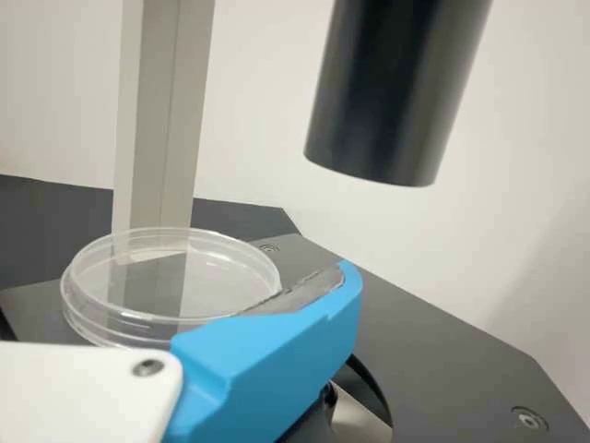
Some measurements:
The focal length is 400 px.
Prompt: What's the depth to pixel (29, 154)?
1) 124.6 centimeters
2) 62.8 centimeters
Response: 2)

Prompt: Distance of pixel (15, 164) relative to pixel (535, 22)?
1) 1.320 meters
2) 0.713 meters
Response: 2)

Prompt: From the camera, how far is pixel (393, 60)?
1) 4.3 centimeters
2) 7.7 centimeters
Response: 2)

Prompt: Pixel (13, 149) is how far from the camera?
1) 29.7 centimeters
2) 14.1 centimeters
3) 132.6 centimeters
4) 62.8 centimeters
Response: 4)

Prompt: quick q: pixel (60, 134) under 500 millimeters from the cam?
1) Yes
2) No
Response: 2)

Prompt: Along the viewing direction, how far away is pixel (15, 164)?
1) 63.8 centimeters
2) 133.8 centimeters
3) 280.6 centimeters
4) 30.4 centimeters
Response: 1)

